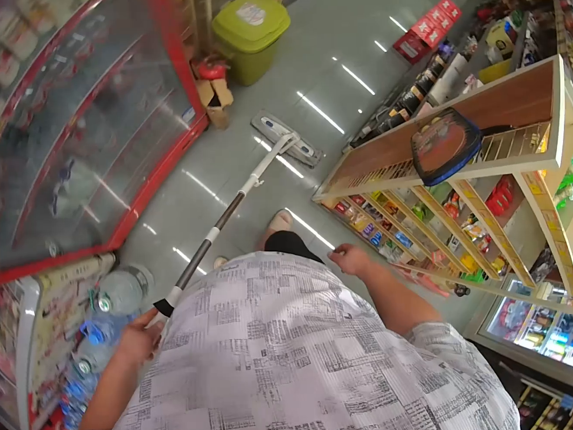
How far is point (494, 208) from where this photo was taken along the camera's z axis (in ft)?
1.87

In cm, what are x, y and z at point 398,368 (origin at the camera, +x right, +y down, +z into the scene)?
(10.6, 15.3, 21.4)

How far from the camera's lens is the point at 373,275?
59.1 cm

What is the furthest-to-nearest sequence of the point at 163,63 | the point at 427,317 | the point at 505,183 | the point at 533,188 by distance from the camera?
the point at 163,63, the point at 505,183, the point at 427,317, the point at 533,188

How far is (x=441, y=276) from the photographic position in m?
1.20

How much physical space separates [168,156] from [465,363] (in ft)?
4.76

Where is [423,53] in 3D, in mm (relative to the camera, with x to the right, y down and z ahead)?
(995, -1230, 1544)

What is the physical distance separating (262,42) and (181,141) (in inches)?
25.36

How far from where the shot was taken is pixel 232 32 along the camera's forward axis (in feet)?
3.24

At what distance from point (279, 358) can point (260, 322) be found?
0.190 ft

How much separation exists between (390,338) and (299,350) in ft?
0.35

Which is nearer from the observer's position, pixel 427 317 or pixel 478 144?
pixel 478 144

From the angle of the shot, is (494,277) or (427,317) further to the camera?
(494,277)

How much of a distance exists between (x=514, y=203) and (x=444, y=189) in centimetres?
24.0

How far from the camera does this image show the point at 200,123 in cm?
130.7

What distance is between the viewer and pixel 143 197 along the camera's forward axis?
1417mm

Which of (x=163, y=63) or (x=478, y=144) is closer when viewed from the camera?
(x=478, y=144)

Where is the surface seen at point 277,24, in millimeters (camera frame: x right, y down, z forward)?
(-71, -863, 988)

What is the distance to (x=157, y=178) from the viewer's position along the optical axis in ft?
4.56

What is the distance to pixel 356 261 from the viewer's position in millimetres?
651

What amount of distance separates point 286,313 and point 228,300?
0.08m

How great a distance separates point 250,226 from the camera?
1.54 metres

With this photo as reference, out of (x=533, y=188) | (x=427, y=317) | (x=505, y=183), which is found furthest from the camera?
(x=505, y=183)
